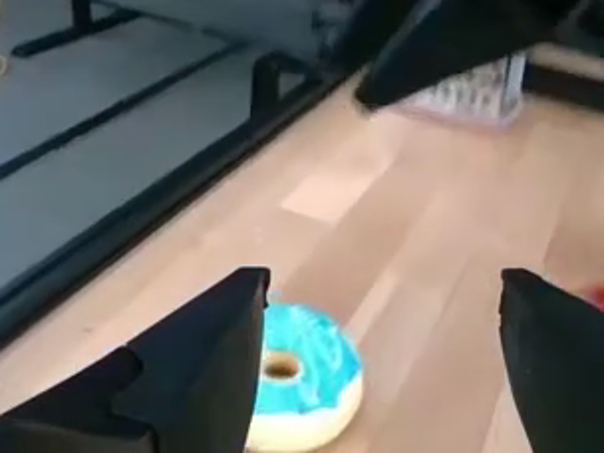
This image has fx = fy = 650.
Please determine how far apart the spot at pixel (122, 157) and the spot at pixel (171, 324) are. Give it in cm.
213.5 centimeters.
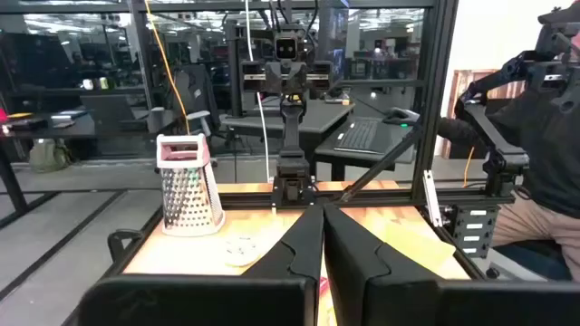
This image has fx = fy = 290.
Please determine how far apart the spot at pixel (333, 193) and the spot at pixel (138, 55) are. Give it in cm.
317.7 centimeters.
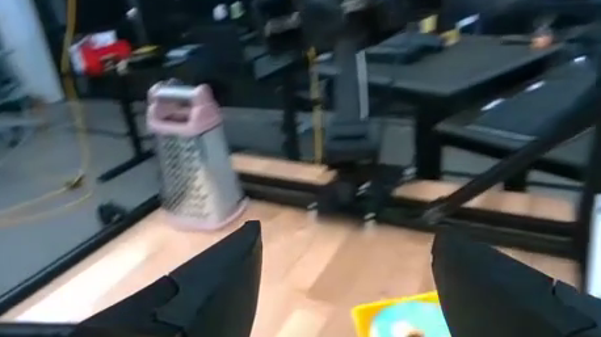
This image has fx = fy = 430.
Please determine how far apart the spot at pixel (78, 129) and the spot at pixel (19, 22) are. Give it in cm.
132.2 centimeters.
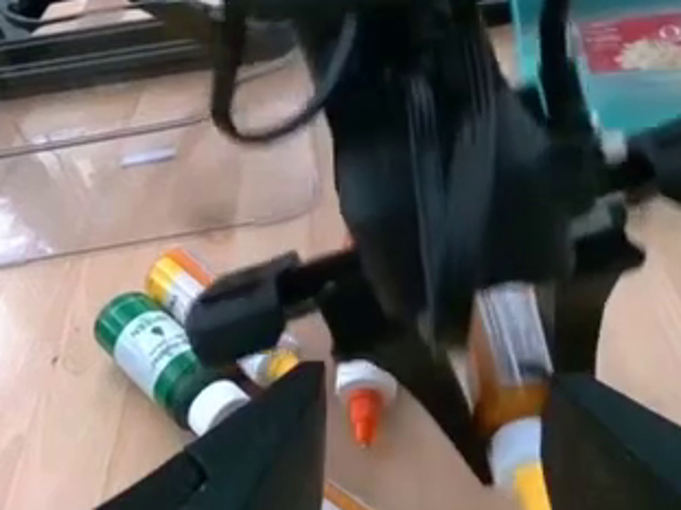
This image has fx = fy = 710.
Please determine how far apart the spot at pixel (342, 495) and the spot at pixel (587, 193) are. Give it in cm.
16.3 centimeters.
